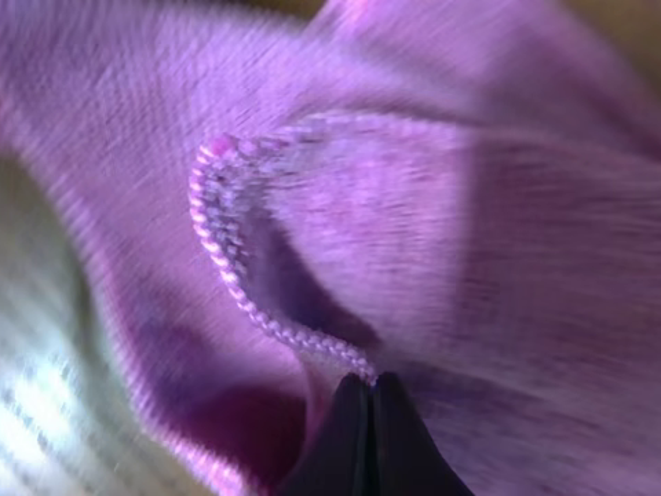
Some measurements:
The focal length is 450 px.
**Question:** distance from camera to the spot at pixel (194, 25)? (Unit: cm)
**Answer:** 11.4 cm.

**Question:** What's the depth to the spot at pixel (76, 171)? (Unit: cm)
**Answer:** 11.8 cm.

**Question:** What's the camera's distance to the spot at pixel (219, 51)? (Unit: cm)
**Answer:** 11.5 cm.

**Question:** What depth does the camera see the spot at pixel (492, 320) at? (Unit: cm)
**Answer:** 12.9 cm.

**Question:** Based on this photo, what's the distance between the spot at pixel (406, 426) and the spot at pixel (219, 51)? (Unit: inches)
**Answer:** 3.9 in.

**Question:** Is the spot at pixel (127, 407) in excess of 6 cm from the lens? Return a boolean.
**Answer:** True

